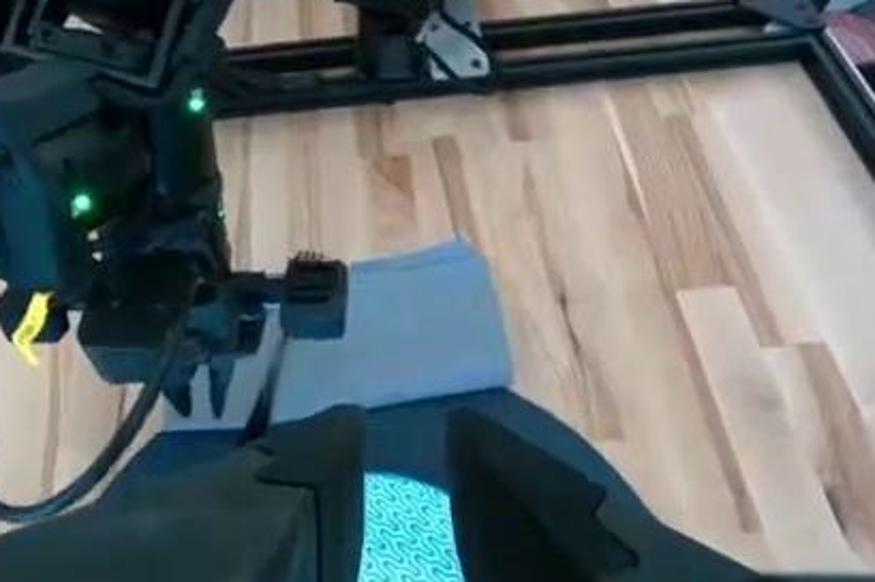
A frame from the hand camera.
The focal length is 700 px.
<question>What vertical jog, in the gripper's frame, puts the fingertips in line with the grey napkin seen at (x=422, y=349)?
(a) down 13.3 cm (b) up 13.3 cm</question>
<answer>(a) down 13.3 cm</answer>
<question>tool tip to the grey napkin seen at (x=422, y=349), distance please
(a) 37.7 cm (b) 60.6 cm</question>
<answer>(a) 37.7 cm</answer>
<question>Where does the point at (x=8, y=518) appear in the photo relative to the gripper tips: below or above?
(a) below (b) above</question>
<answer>(a) below</answer>
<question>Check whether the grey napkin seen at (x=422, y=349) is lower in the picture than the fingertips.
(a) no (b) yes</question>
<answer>(a) no</answer>
